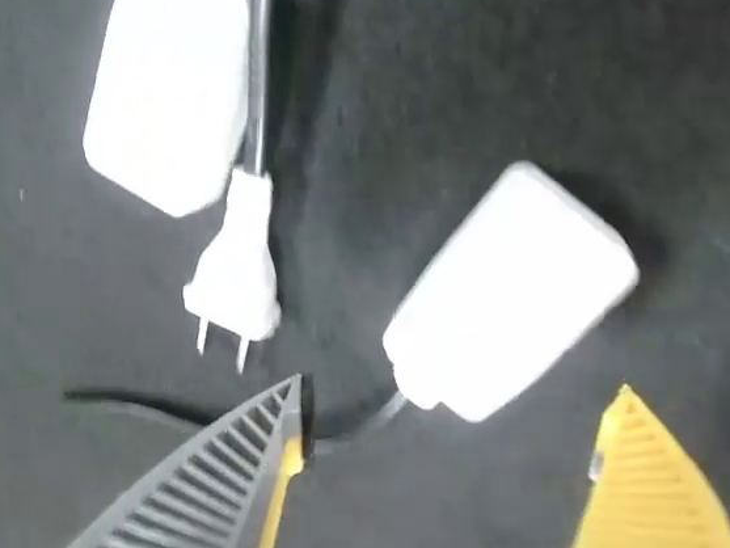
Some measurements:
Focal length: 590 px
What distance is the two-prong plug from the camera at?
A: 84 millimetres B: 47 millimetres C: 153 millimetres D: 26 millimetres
C
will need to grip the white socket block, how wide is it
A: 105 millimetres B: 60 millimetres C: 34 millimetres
C
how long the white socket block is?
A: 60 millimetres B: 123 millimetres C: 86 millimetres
A
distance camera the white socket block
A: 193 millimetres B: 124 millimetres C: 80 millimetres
B
